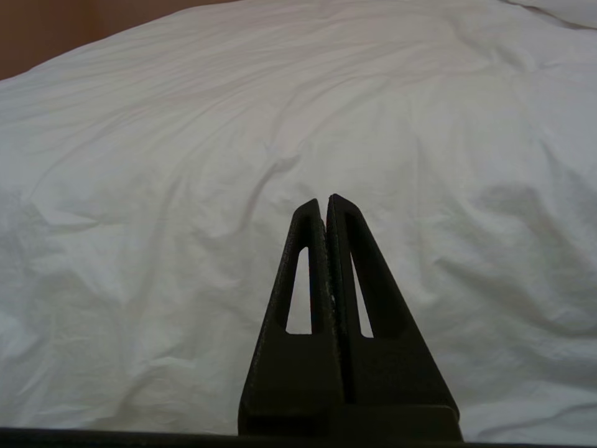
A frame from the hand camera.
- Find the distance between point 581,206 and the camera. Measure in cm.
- 40.8 centimeters
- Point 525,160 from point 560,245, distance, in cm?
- 9.3 centimeters
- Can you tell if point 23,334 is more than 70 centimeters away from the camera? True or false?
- false
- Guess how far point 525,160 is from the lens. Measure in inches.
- 16.6 inches
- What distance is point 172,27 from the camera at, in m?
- 1.218 meters
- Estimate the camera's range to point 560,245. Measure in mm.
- 416 millimeters
